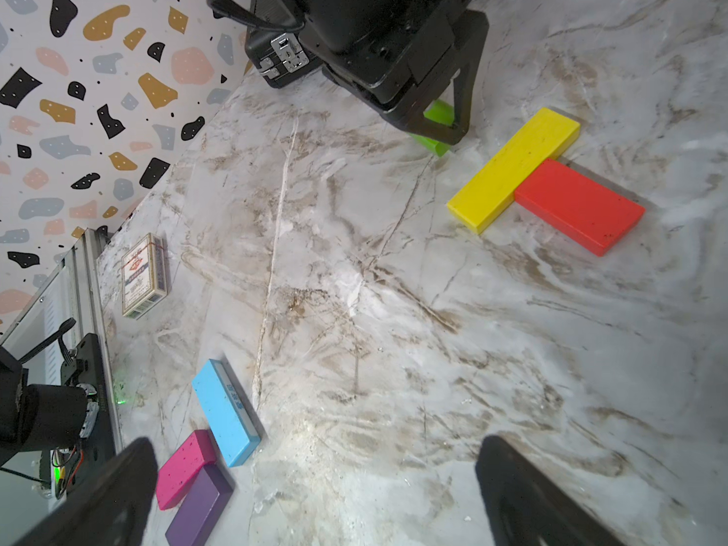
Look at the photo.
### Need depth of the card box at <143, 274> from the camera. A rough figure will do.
roughly 15 inches

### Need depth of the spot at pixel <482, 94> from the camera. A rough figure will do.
roughly 11 inches

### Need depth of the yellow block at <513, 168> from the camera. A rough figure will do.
roughly 10 inches

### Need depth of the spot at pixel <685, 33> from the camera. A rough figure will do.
roughly 10 inches

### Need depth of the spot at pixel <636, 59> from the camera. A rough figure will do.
roughly 10 inches

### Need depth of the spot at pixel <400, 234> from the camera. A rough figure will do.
roughly 11 inches

